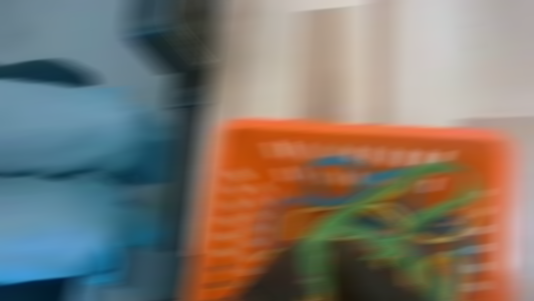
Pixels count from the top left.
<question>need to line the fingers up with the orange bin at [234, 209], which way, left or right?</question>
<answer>left</answer>
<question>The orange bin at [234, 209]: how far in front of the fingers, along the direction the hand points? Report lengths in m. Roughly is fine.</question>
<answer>0.06</answer>
